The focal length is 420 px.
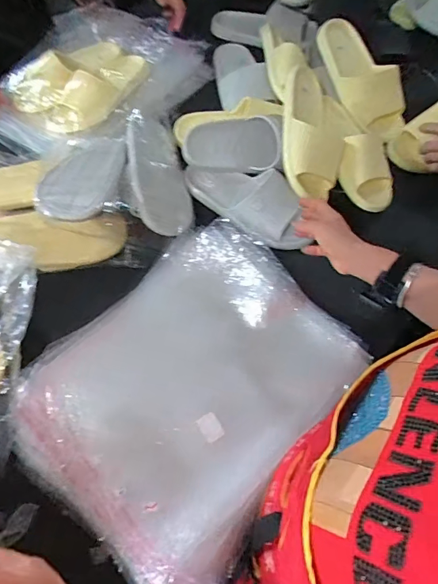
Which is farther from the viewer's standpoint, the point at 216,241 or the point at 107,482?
the point at 216,241

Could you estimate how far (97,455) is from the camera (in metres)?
0.540

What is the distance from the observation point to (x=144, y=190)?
664 mm

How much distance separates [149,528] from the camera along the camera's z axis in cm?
49.8

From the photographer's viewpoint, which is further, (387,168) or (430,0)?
(430,0)

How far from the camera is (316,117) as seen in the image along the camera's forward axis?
790mm

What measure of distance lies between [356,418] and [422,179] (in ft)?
2.055

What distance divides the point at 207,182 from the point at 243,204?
9.4 centimetres

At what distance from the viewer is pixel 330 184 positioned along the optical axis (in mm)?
736

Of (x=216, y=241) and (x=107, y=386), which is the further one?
(x=216, y=241)

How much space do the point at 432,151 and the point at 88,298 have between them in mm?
649

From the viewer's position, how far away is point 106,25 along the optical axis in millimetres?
967

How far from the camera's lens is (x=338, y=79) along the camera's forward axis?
80.0 cm

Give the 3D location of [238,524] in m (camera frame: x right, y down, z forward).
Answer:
(0.023, 0.274, 0.508)

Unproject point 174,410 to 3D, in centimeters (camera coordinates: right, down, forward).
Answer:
(-6.1, 16.0, 57.4)

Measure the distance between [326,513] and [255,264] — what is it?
1.431ft

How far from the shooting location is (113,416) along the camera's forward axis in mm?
562

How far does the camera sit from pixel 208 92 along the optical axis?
905mm

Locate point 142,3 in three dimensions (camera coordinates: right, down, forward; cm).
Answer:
(-18.3, -68.8, 98.3)

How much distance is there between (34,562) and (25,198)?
1.774 feet

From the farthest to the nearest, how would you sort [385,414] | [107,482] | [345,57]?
[345,57], [107,482], [385,414]

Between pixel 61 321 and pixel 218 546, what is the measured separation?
407 mm

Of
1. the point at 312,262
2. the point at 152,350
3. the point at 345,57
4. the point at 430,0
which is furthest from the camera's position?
the point at 430,0
